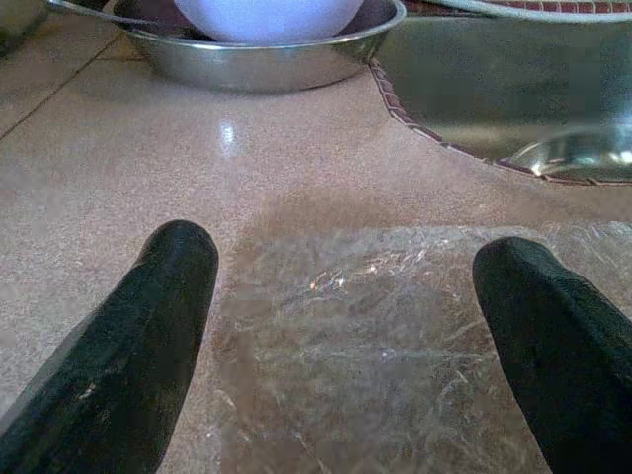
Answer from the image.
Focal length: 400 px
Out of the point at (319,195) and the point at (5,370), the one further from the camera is the point at (319,195).
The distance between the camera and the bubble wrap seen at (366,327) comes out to 10.7 centimeters.
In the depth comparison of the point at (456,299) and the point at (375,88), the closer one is the point at (456,299).
